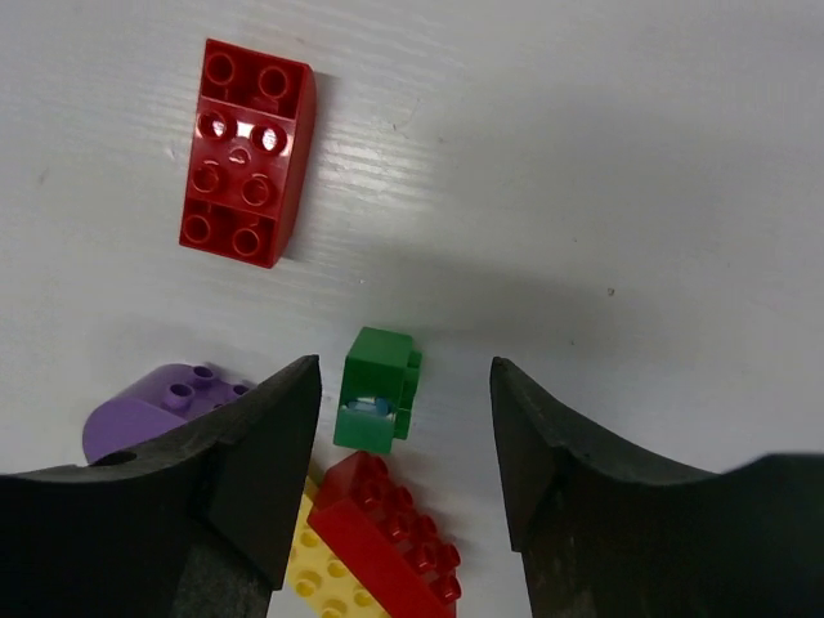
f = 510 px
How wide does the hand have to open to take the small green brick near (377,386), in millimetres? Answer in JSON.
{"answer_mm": 24}
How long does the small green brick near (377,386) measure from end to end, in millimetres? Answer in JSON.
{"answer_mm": 42}
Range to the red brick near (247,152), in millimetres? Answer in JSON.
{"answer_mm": 154}
